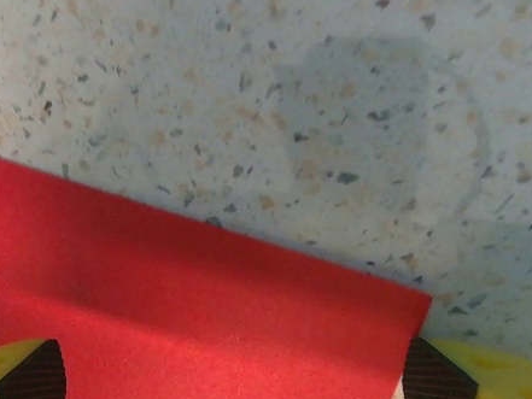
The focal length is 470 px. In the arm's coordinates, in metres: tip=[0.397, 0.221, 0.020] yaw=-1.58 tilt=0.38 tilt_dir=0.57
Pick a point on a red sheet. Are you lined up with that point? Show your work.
Red sheet: pixel (221, 351)
Where the gripper would land: (242, 344)
Offset right in the image ≈ -0.005 m
Offset up in the image ≈ -0.002 m
Image right, in the arm's axes = (cos(yaw), sin(yaw)) = (cos(-1.58), sin(-1.58)) = (-0.009, -1.000)
Image up, in the arm's axes = (-sin(yaw), cos(yaw)) = (1.000, -0.009)
Move = offset right × image right + offset up × image up = -0.005 × (-0.009, -1.000) + (-0.002) × (1.000, -0.009) = (-0.002, 0.005) m
Target = tip + move = (0.397, 0.221) + (-0.002, 0.005) = (0.395, 0.226) m
Distance to move = √((-0.002)² + 0.005²) = 0.005 m
Lined up (within 0.02 m)? 0.005 < 0.02, so yes
